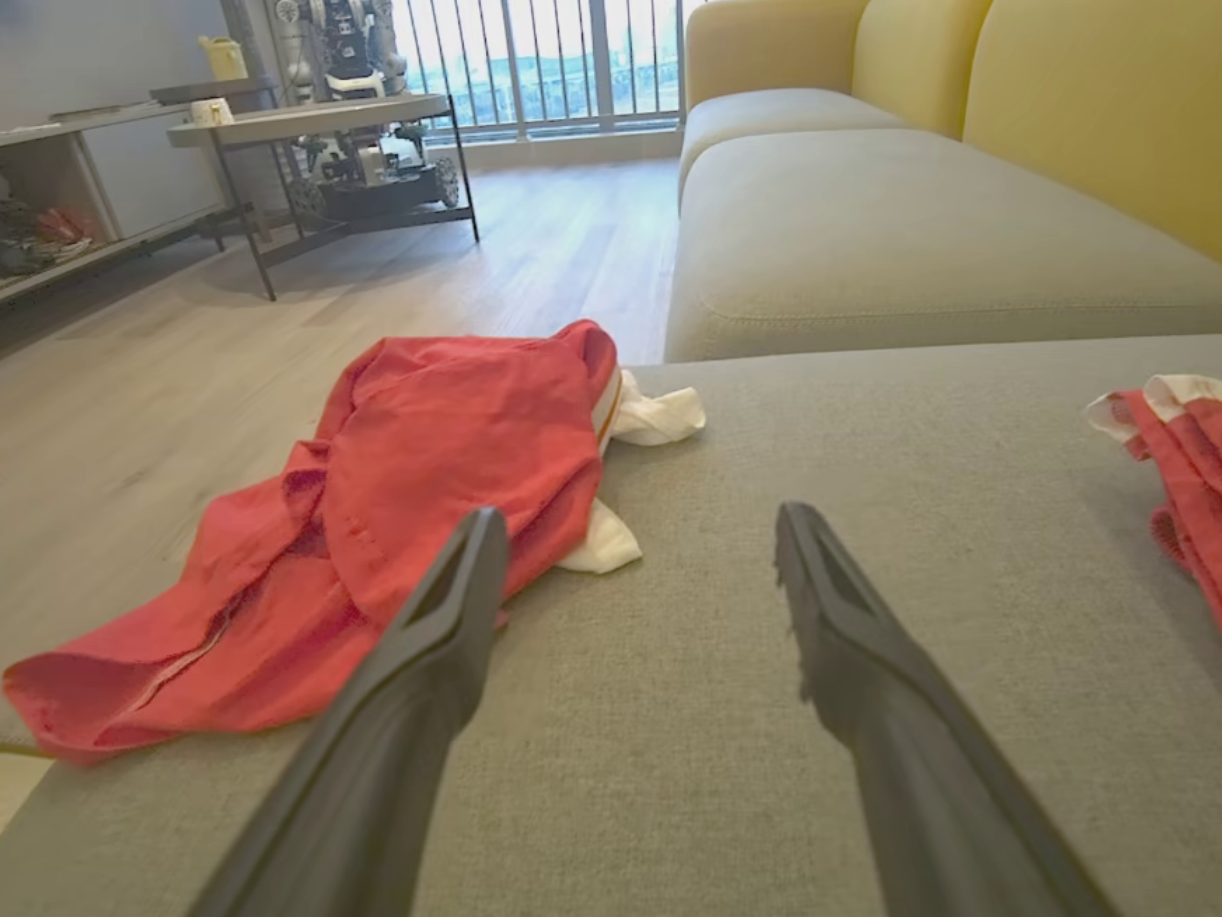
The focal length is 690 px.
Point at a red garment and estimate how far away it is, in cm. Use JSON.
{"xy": [451, 435], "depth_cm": 29.7}
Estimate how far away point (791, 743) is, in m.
0.216
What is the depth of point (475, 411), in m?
0.305
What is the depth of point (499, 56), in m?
3.215
